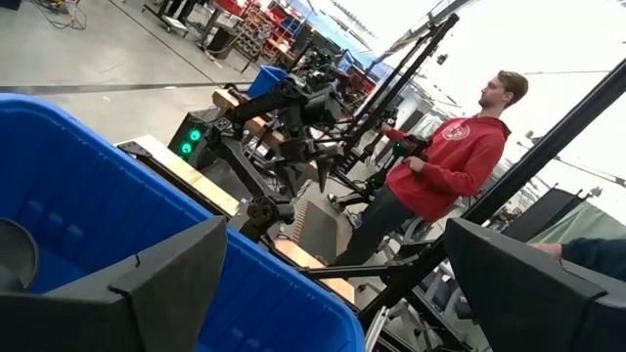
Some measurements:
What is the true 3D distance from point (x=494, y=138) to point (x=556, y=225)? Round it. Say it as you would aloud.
One hundred forty-seven centimetres
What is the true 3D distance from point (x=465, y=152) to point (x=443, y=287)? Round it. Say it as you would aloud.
One hundred twenty-five centimetres
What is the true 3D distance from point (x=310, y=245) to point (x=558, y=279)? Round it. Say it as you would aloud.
Two hundred seventy-two centimetres
